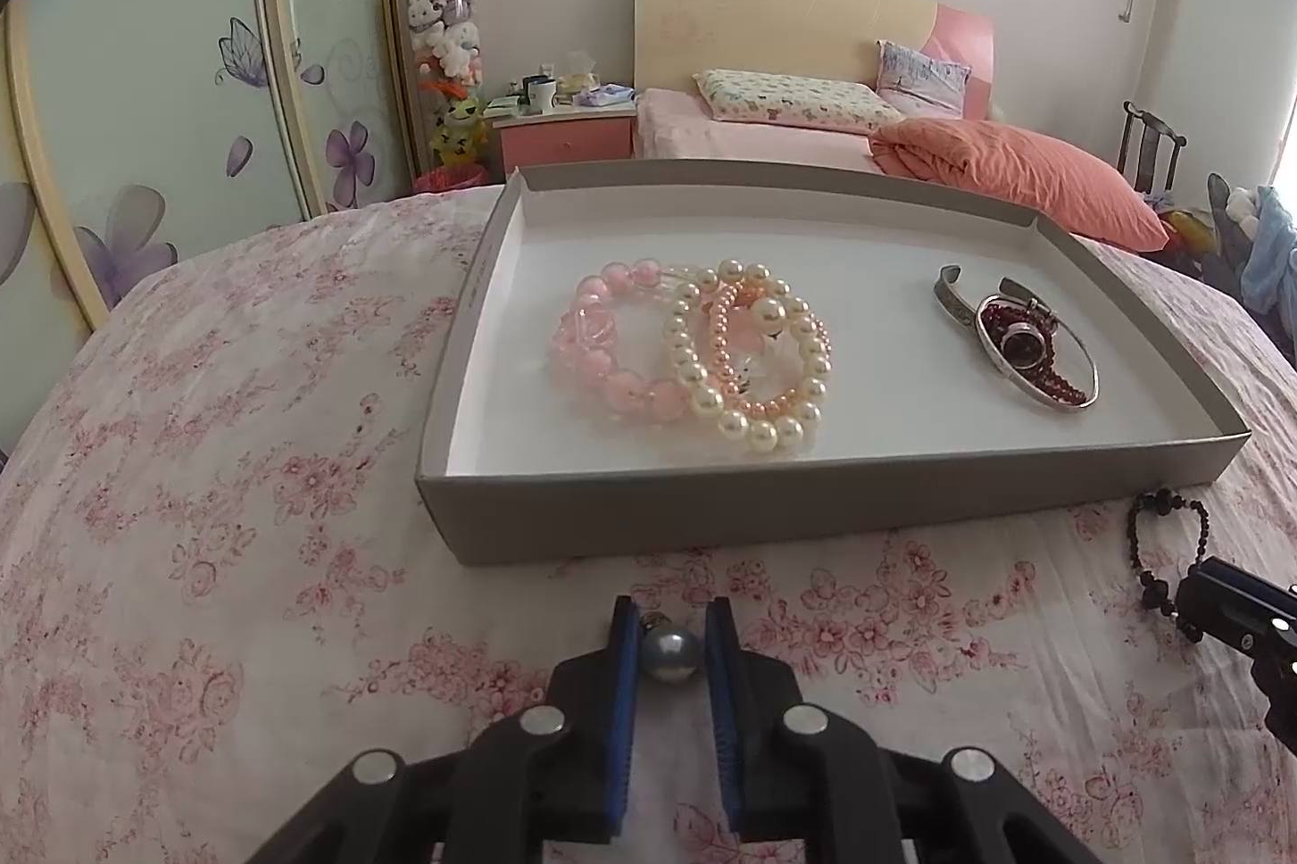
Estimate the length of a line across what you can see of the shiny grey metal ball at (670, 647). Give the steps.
Physical span ≈ 1.3 cm
Edges: (670, 624), (670, 683)
Span in the image = 683 - 624 = 59 px
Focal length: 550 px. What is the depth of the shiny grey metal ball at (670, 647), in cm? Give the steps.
Distance = focal length * physical span / span in the image = 550 * 1.3 / 59 = 12.1 cm
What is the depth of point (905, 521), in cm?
14.2
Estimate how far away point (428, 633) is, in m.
0.124
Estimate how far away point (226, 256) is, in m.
0.278
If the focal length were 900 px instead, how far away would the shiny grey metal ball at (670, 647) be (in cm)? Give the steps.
Distance = focal length * physical span / span in the image = 900 * 1.3 / 59 = 19.8 cm
